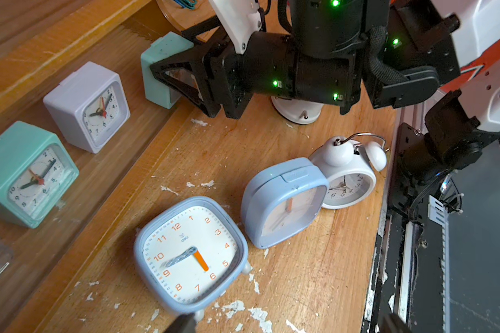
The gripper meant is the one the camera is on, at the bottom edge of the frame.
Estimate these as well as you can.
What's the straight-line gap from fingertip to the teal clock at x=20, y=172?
I estimate 0.227 m.
